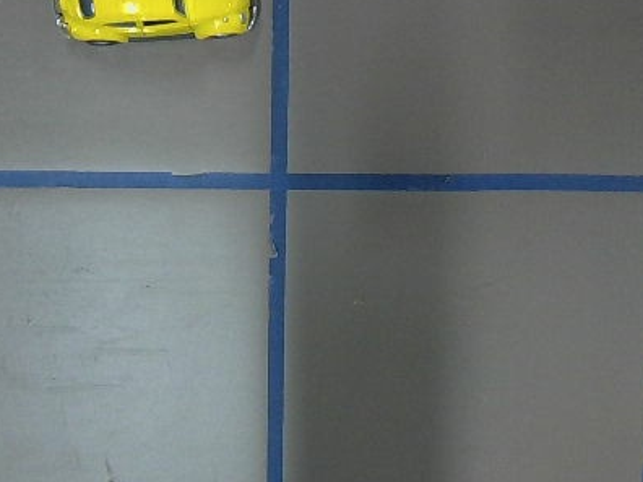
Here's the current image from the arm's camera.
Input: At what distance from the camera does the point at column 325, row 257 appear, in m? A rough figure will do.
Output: Its depth is about 0.46 m.
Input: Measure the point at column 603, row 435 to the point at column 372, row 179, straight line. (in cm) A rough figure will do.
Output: Approximately 22 cm.
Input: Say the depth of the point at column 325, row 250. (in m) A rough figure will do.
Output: Estimated at 0.46 m.
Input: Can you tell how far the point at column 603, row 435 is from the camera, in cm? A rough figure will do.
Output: About 49 cm.
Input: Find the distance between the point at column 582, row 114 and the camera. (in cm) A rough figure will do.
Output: I'd estimate 46 cm.
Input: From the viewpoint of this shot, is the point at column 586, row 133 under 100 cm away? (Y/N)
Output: Y
